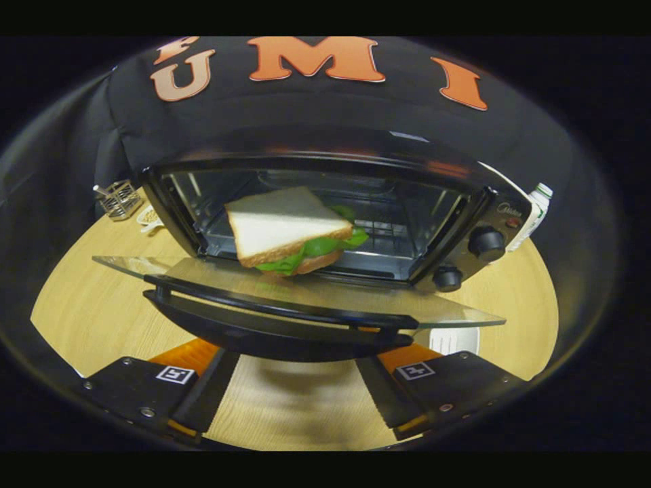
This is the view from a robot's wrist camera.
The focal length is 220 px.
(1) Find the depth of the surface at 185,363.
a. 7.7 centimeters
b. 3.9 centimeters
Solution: a.
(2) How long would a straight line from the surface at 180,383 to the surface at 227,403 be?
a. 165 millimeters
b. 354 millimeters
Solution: a.
